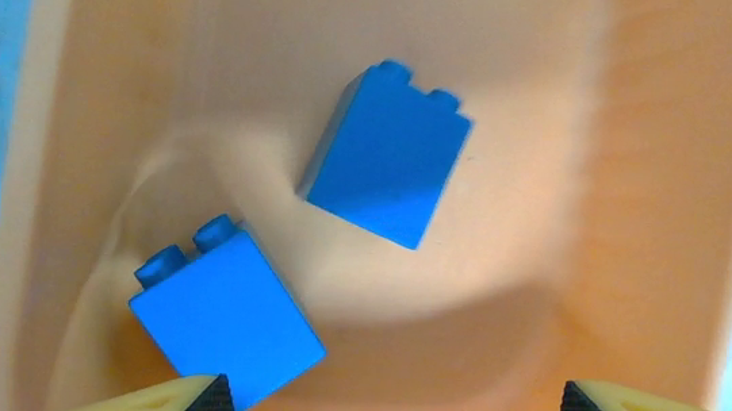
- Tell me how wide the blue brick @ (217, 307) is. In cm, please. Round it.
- 3 cm
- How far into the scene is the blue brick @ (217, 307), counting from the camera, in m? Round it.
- 0.13 m
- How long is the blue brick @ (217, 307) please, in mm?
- 45 mm
